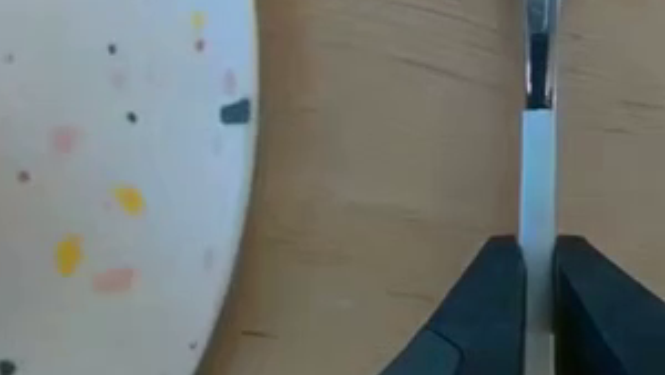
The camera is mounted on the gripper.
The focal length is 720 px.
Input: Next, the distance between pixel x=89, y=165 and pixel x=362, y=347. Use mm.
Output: approx. 52 millimeters
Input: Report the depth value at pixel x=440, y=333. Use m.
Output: approx. 0.074 meters
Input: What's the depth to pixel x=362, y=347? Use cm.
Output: approx. 12.2 centimeters
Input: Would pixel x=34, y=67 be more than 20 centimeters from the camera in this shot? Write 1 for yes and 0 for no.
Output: 0
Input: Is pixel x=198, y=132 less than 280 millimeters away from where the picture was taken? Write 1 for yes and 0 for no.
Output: 1
